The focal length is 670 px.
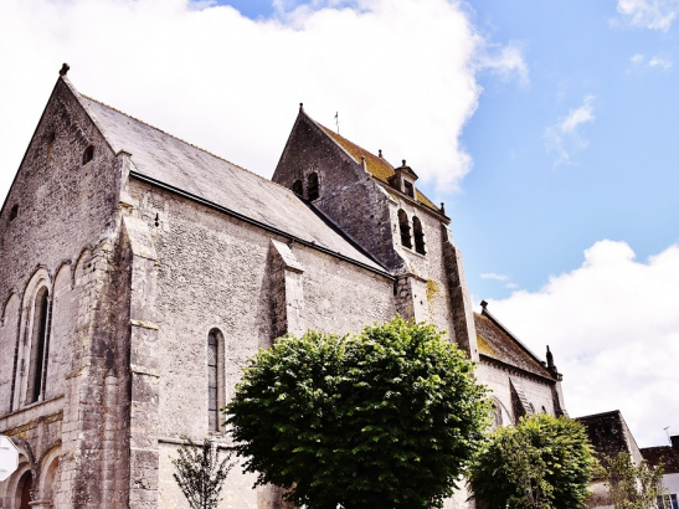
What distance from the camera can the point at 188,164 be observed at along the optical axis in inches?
910

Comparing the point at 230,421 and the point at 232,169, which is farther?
the point at 232,169

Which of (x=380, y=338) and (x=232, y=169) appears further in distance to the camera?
(x=232, y=169)

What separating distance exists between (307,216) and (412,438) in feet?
47.7

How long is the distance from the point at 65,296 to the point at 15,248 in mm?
4308

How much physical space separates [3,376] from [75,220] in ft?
18.0

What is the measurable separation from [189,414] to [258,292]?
4654mm

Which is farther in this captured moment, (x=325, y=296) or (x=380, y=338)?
(x=325, y=296)

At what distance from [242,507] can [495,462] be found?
32.2 ft

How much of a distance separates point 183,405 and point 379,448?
5.47m

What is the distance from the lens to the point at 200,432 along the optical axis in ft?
57.7

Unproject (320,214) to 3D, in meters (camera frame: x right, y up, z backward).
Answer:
(-0.86, 1.85, -30.94)

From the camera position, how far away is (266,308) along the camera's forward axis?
20.8m

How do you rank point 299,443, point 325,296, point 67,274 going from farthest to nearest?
point 325,296
point 67,274
point 299,443

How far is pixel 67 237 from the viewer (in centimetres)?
1925

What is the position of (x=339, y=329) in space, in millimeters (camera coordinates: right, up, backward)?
(-4, -2572, -23147)

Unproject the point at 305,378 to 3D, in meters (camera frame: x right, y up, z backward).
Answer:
(-0.79, -2.90, -15.85)

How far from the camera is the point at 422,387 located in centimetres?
1552

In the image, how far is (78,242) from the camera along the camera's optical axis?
18.7 metres

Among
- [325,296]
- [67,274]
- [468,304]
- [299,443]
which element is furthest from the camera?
[468,304]

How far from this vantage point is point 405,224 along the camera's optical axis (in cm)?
3029

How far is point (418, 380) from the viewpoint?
15.6 meters

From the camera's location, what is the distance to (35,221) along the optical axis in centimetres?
2104
